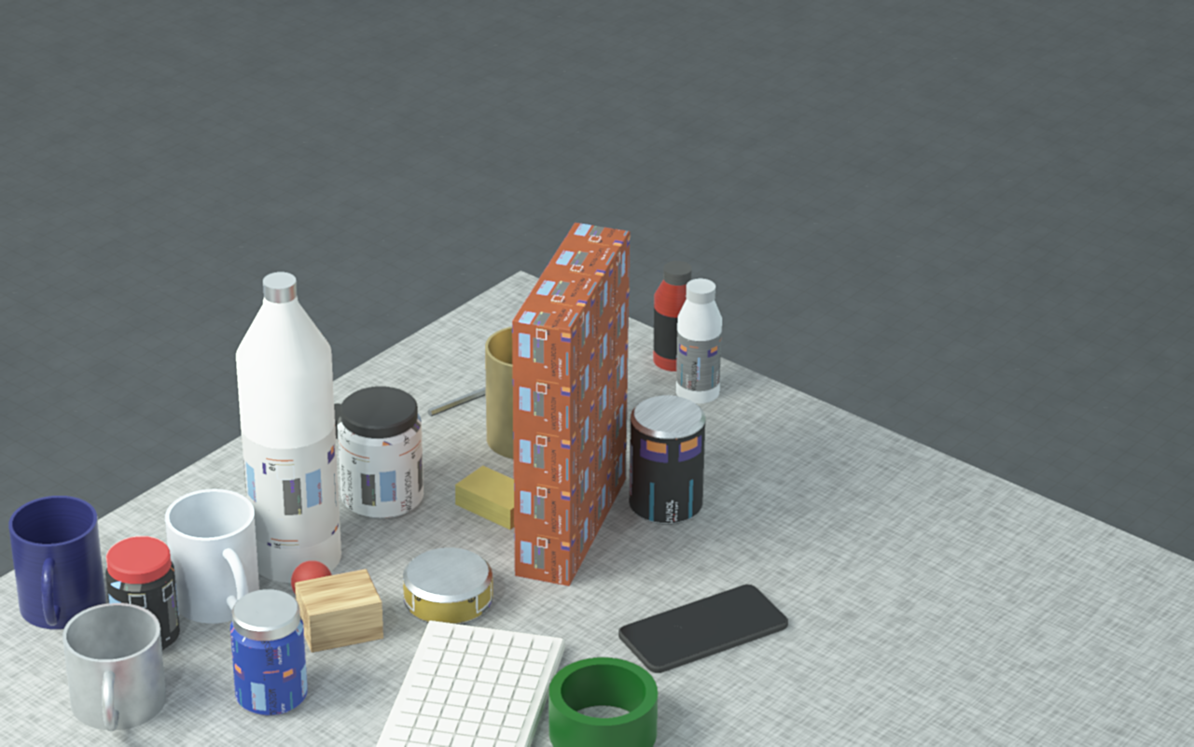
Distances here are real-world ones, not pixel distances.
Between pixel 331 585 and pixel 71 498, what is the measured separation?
26.2 cm

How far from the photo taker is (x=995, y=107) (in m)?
5.33

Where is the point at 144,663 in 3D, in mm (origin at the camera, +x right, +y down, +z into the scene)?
(-402, 257, 2550)

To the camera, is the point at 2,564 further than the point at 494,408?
Yes

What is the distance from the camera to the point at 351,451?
9.228 feet

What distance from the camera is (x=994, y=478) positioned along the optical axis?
2.92 metres

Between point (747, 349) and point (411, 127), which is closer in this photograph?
point (747, 349)

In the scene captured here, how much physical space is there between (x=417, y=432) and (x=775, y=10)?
3.01 metres

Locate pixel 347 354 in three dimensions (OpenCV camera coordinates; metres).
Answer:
(-0.399, -0.031, 4.589)

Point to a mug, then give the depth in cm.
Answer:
(56,560), 265.4 cm

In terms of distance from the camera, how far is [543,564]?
275.4 cm

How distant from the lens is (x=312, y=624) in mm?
2651

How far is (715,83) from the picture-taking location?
5.41 metres

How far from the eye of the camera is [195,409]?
4451 mm

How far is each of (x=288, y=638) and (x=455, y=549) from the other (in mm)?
250

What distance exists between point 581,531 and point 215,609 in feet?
1.17

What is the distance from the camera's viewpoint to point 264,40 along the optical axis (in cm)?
555.1

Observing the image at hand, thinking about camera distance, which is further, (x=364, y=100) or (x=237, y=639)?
(x=364, y=100)
